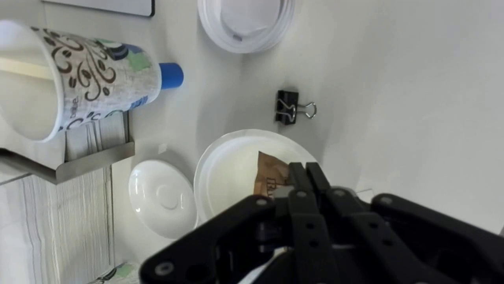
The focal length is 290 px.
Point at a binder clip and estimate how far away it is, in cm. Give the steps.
Position in the image: (289, 109)
Edges: (275, 106), (316, 112)
Size in pixels = √((316 - 275)² + (112 - 106)²) = 41 px
Real size ≈ 4.2 cm
Distance from the camera = focal length × real size / size in pixels = 290 × 4.2 / 41 = 29.7 cm
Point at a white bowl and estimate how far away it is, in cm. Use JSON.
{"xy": [162, 196], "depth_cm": 40.8}
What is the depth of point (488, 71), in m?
0.225
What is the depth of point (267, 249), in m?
0.123
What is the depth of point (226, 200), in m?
0.332
